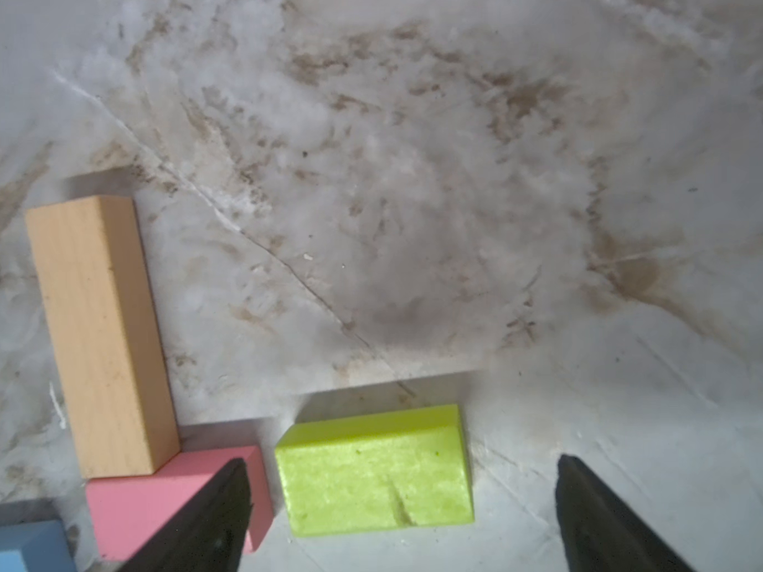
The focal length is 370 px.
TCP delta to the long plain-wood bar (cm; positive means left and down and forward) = (+10.3, -1.4, +3.9)
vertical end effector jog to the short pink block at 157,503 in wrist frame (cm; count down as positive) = +3.7
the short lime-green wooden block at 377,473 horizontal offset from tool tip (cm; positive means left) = +0.9
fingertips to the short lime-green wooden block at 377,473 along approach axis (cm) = 1.4
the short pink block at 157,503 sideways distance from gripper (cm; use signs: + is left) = +8.5
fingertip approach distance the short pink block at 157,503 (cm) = 1.7
